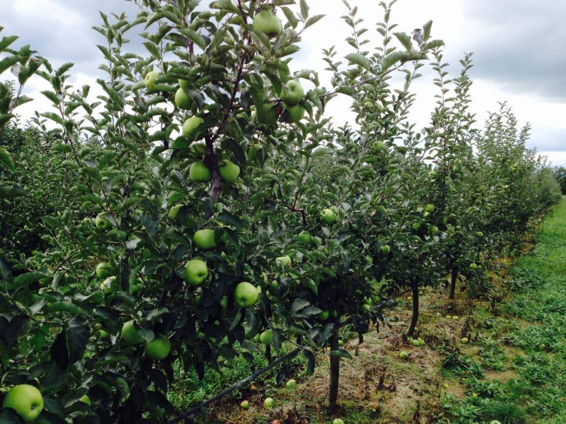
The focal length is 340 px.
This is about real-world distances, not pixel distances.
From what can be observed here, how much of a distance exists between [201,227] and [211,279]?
27 cm

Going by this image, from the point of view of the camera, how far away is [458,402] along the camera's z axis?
3.85 m

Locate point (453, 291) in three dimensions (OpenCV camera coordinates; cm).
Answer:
(348, 162, 696)

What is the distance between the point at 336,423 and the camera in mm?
3316

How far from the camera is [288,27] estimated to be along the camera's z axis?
1.37 metres

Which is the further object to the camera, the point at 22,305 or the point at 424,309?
the point at 424,309

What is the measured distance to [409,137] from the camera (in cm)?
404

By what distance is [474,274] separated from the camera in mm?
5730

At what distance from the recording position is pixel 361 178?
11.3 feet

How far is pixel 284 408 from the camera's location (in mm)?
3631

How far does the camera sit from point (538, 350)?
16.8 ft

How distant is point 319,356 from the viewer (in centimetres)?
437

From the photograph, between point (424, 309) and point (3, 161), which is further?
point (424, 309)

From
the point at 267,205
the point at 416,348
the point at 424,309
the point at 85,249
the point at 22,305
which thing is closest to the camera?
the point at 22,305

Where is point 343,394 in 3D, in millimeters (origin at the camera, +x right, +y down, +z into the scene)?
(701, 2115, 3947)

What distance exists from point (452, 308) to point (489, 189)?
7.94ft

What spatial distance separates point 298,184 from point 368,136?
1.21 metres

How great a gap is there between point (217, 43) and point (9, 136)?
46.5ft

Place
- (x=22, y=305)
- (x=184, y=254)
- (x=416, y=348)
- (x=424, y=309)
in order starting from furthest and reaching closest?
(x=424, y=309) → (x=416, y=348) → (x=184, y=254) → (x=22, y=305)

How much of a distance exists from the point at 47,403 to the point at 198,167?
3.36ft

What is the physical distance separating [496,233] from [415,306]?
3075 mm

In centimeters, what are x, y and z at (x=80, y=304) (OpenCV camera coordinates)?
(-73, 33, 122)

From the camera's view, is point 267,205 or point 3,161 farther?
point 267,205
